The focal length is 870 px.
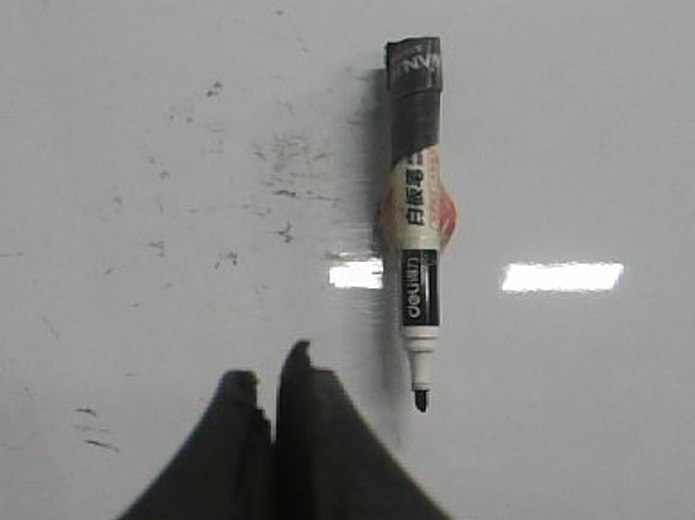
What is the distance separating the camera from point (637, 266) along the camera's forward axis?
35.8 cm

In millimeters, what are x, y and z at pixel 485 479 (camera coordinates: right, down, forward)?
(53, 85, 348)

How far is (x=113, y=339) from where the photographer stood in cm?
33.8

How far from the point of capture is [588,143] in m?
0.361

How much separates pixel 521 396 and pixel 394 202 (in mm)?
92

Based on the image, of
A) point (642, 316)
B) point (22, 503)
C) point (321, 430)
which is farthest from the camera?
point (642, 316)

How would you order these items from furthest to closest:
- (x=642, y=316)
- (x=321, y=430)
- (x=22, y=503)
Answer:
(x=642, y=316)
(x=22, y=503)
(x=321, y=430)

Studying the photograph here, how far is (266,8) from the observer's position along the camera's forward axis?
353 mm

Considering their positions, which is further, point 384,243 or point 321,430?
point 384,243

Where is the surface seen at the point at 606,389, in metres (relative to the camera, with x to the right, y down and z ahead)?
(0.101, 0.050, 0.354)

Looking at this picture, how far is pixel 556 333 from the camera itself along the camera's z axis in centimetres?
35.4

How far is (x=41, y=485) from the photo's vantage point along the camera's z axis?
33.3cm

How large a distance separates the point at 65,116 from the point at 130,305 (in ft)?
0.263

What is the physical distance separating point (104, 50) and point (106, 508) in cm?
18.1

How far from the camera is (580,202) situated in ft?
1.177

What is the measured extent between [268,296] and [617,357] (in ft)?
0.457

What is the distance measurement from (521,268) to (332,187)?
8.2cm

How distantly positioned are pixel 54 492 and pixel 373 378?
131mm

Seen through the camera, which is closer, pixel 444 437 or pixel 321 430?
pixel 321 430

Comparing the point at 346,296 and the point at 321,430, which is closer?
the point at 321,430

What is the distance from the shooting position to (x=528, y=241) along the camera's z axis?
0.356m

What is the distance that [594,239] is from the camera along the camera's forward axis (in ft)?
1.174

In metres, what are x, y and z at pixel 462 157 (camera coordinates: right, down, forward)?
(0.046, -0.042, 0.357)
